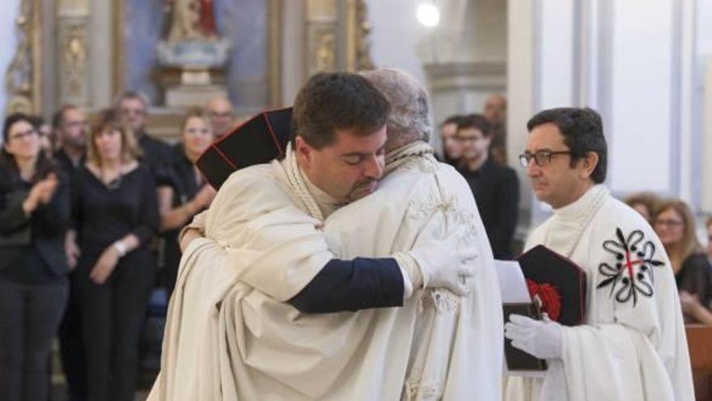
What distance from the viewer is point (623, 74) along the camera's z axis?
7883mm

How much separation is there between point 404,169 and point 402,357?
0.42 metres

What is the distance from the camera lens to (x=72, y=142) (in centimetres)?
843

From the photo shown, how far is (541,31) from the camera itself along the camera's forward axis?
810cm

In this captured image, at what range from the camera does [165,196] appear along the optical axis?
8188 mm

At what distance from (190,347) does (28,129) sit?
182 inches

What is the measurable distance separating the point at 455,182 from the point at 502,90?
8866 mm

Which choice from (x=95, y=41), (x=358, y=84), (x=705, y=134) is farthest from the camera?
(x=95, y=41)

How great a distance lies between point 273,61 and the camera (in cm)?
1341

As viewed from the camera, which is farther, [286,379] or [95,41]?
[95,41]

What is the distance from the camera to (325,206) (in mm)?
2971

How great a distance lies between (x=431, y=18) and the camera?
12.4 meters

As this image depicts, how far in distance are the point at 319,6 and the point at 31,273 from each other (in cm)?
643

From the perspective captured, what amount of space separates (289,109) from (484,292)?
1.94 ft

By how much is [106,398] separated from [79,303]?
541 millimetres

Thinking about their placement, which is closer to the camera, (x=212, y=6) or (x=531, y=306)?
(x=531, y=306)

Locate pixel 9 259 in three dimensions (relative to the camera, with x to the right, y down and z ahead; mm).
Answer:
(-1767, 301, 7219)

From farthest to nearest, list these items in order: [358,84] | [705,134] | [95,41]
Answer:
[95,41]
[705,134]
[358,84]

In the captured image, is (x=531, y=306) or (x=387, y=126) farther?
(x=531, y=306)

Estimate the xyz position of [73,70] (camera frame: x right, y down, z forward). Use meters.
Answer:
(-2.58, -1.18, 12.92)

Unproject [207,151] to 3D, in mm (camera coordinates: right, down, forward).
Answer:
(-334, -111, 3188)

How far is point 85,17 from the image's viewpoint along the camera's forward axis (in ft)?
42.6

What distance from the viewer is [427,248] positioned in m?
2.89
